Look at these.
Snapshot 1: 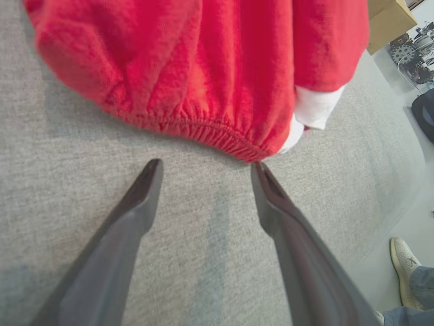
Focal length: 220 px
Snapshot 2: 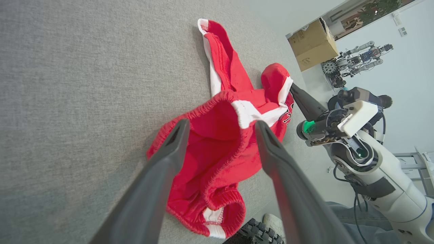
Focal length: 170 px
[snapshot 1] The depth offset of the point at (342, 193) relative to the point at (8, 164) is 12.3 cm.
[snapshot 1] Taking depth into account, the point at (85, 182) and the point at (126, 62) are 5.5 cm apart.
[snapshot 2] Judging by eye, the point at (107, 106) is 13.6 cm from the camera.
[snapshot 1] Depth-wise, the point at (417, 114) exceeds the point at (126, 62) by 159.2 cm.
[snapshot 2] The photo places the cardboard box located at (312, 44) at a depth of 104.1 cm.
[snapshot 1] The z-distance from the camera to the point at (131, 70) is 8.5 cm.
